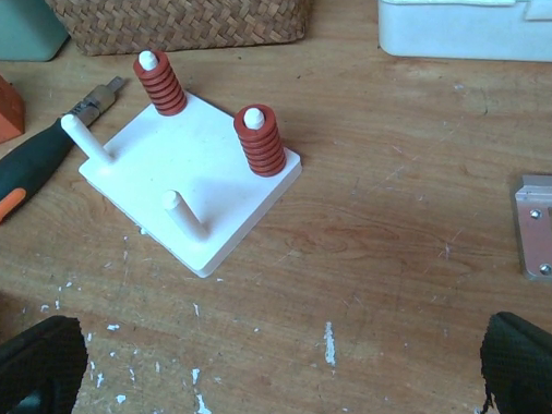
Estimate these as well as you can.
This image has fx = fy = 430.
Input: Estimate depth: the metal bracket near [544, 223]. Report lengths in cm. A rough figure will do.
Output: approx. 28 centimeters
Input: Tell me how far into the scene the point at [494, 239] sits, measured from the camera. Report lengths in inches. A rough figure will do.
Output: approx. 12 inches
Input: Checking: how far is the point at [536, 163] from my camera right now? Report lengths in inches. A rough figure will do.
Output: approx. 12 inches
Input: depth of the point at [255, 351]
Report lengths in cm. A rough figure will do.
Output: approx. 28 centimeters
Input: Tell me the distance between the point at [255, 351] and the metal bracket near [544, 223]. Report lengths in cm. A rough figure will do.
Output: approx. 21 centimeters
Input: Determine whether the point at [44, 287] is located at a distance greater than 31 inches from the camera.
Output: no
